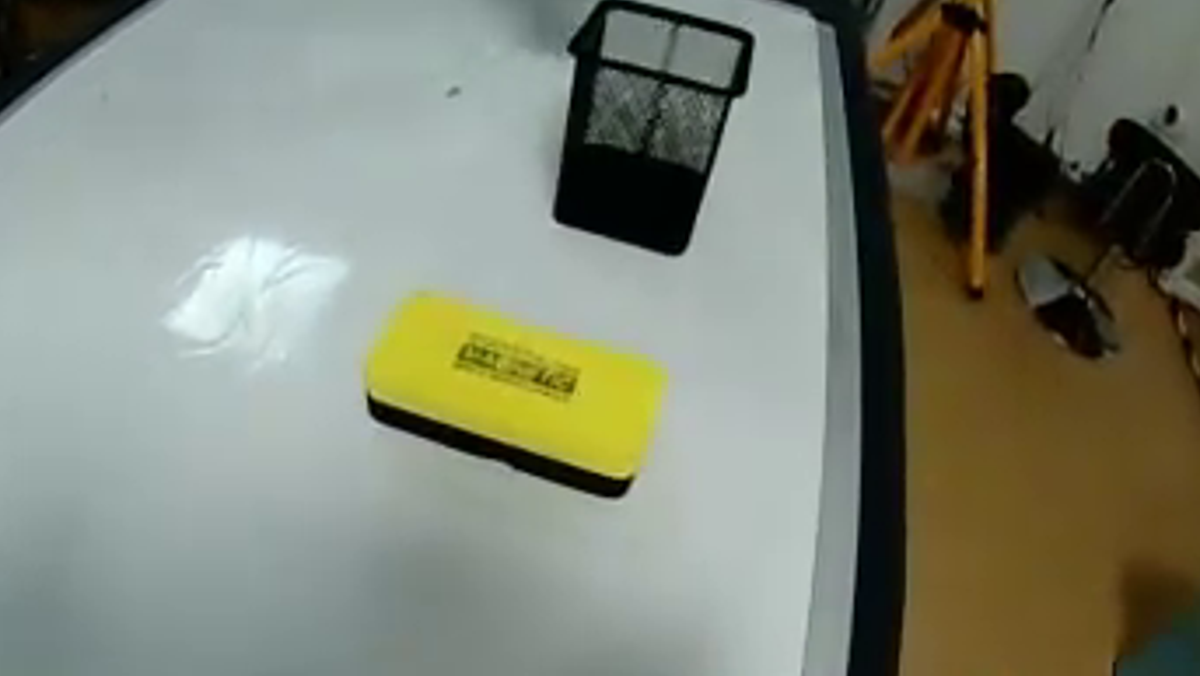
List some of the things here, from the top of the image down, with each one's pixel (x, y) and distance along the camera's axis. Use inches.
- black mesh pen holder: [652, 96]; 11.8 in
- yellow whiteboard eraser: [463, 376]; 10.8 in

